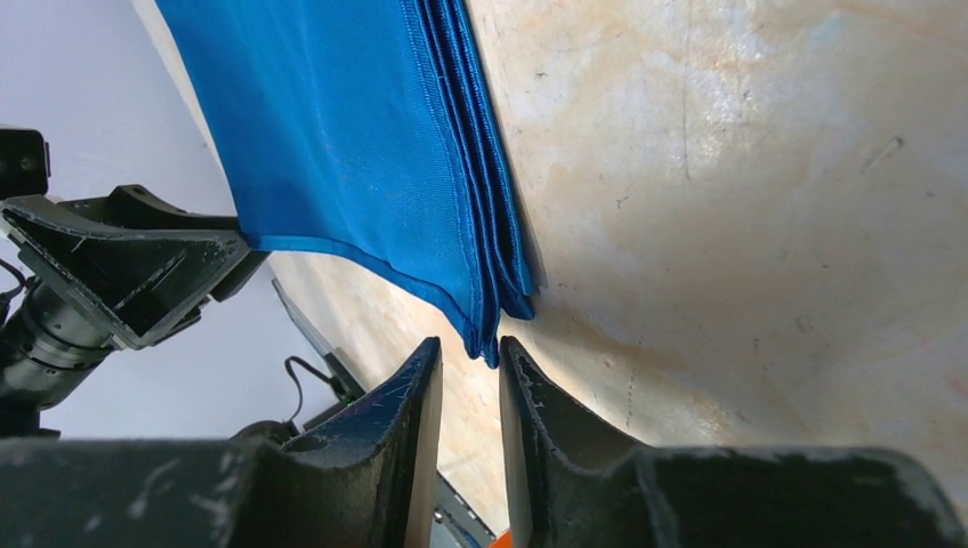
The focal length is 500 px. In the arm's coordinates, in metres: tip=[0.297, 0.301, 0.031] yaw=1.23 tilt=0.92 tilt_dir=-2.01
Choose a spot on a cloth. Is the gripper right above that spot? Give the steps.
Cloth: pixel (340, 86)
Spot straight below the gripper: (482, 338)
Error right in the image ~ -0.086 m
Error up in the image ~ 0.047 m
Image right, in the arm's axes = (cos(yaw), sin(yaw)) = (cos(1.23), sin(1.23)) = (0.334, 0.942)
Image up, in the arm's axes = (-sin(yaw), cos(yaw)) = (-0.942, 0.334)
Move = error right * image right + error up * image up = -0.086 * (0.334, 0.942) + 0.047 * (-0.942, 0.334) = (-0.073, -0.065) m
Target = tip + move = (0.297, 0.301) + (-0.073, -0.065) = (0.224, 0.236) m
Distance to move = sqrt((-0.073)**2 + (-0.065)**2) = 0.098 m
Lined up (within 0.02 m)? 0.098 >= 0.02, so no
